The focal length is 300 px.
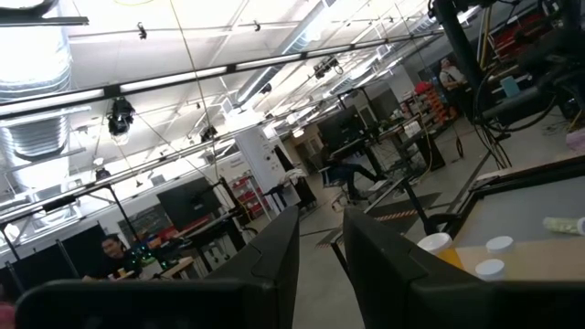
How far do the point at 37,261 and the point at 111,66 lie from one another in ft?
7.105

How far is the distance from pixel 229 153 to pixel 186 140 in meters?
0.656

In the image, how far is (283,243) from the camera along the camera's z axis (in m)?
0.076

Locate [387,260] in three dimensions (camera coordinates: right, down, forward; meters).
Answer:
(0.021, 0.022, 0.068)

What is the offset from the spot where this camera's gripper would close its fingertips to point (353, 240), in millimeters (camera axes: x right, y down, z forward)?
(8, 4, -18)

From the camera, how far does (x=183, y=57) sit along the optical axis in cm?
310.6

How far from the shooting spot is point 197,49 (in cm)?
311.1

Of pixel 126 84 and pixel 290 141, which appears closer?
pixel 126 84

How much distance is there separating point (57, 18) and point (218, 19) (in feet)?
4.825

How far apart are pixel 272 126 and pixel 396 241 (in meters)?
4.354

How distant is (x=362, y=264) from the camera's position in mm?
83

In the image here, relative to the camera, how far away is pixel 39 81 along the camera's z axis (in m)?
2.043

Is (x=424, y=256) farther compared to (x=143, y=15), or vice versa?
(x=143, y=15)

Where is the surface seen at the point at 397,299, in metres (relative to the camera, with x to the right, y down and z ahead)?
(0.022, 0.028, 0.063)

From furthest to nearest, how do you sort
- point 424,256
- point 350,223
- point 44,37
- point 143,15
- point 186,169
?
1. point 186,169
2. point 143,15
3. point 44,37
4. point 350,223
5. point 424,256

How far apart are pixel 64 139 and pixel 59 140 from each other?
42 millimetres

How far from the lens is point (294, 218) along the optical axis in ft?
0.308

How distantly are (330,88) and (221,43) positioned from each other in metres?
1.726

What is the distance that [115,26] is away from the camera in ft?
7.684

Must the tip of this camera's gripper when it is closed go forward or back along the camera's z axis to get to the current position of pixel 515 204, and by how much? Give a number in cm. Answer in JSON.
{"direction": "forward", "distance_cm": 51.1}

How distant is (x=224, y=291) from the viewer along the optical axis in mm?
34

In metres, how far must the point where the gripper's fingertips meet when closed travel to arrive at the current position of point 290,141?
4.314

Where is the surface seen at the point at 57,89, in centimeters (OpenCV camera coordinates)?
(-176.7, -58.0, 217.6)

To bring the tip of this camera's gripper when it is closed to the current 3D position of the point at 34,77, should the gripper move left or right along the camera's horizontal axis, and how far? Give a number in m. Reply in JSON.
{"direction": "left", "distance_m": 1.782}

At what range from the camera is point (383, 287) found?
7.0 cm

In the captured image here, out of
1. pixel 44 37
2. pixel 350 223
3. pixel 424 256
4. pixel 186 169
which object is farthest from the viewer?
pixel 186 169
